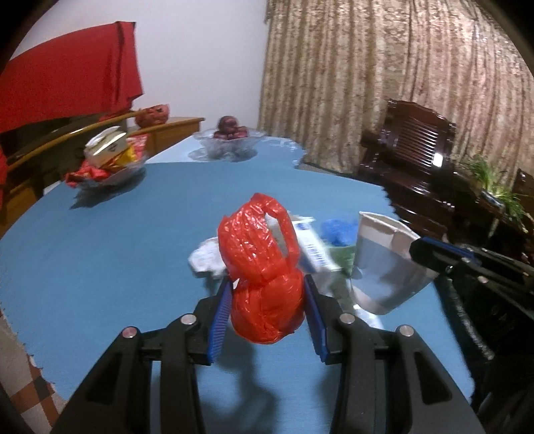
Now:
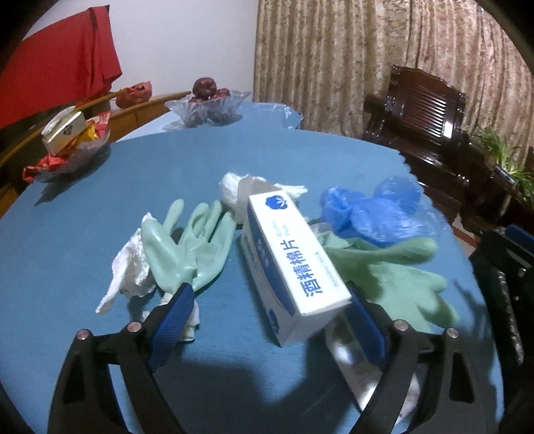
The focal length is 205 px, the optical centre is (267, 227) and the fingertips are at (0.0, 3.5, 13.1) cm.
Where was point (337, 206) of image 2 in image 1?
[331, 230]
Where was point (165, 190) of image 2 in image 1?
[197, 214]
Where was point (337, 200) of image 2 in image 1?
[332, 226]
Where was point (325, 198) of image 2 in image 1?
[325, 225]
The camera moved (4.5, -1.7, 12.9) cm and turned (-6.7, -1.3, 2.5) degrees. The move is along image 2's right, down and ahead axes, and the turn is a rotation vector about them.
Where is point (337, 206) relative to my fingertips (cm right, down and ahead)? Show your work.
In image 1: (331, 230)
Lens distortion: small
With the camera's turn undone = (331, 230) rotated by (6.7, 1.3, -2.5) degrees = (336, 203)
Disparity in y = 203 - 206 = -3 px, too small to triangulate
Estimated depth ~ 16.6 cm
Right of the camera ~ 6.0 cm
Down from the camera ~ -1.8 cm
Offset = (right, down, depth) - fingertips = (6.0, -1.8, 16.6) - (0.0, 3.5, 13.1) = (6.0, -5.3, 3.5) cm
Between the fingers? no
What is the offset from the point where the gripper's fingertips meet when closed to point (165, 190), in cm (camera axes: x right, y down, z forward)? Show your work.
In image 1: (197, 214)
Lens distortion: too large to triangulate
Estimated depth ~ 27.2 cm
Right of the camera ~ -14.9 cm
Down from the camera ~ -5.4 cm
Offset = (right, down, depth) - fingertips = (-14.9, -5.4, 27.2) - (0.0, 3.5, 13.1) = (-14.9, -8.9, 14.1) cm
Between the fingers? no
